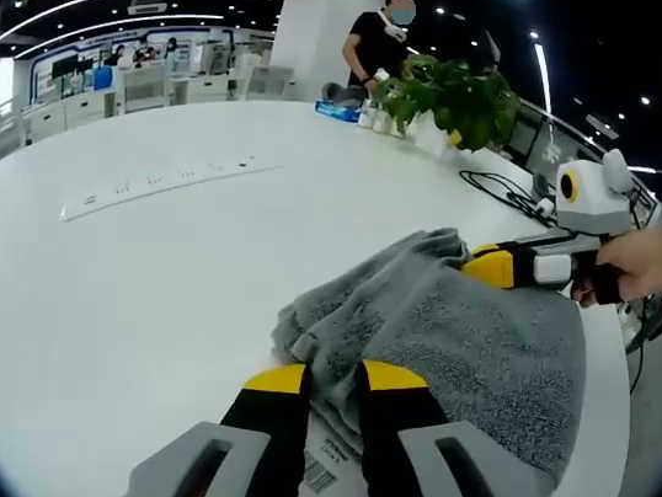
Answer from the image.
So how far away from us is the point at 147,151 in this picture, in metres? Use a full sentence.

In camera coordinates, the point at 147,151 has a depth of 0.32m.

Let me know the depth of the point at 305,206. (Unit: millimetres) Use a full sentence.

Seen from the camera, the point at 305,206 lies at a depth of 268mm.

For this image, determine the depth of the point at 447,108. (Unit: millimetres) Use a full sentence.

In this image, the depth of the point at 447,108 is roughly 498mm.

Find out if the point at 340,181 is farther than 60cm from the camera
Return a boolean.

False

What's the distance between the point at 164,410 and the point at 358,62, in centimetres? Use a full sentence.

Measured in 3D, the distance from the point at 164,410 to the point at 358,62 is 161cm.

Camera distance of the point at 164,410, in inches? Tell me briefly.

The camera is separated from the point at 164,410 by 4in.

